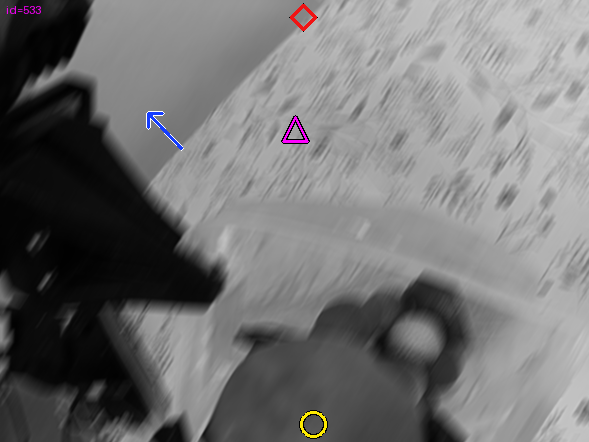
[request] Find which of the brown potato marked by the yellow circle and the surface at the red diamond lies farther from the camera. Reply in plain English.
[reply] The surface at the red diamond is further away.
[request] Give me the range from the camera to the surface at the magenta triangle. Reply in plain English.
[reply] I'd say 0.475 m.
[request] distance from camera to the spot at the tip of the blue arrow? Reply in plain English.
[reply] Estimated at 0.546 m.
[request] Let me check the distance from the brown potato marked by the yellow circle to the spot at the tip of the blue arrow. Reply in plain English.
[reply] Around 0.557 m, point to point.
